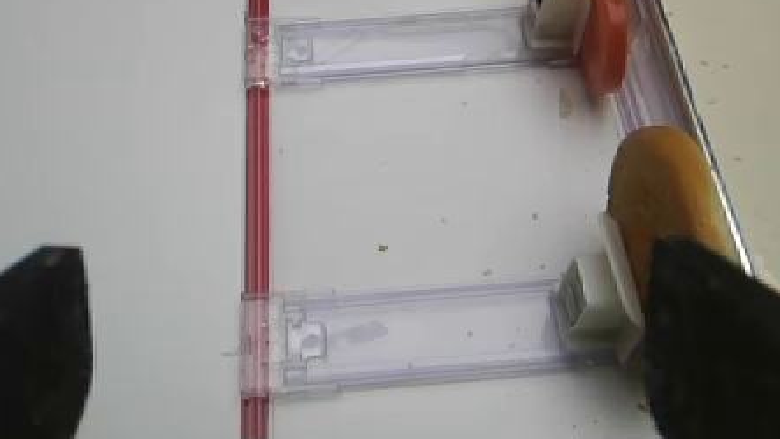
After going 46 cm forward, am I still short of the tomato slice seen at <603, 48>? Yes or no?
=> No.
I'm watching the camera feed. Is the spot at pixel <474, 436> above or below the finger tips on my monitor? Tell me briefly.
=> The spot at pixel <474, 436> appears below the finger tips in the picture.
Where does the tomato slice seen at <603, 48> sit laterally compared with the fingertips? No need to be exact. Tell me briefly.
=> Something like 10 cm right.
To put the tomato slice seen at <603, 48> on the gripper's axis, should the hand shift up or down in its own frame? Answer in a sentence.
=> Go down.
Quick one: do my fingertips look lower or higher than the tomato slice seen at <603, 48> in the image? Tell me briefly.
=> The fingertips are lower in the image.
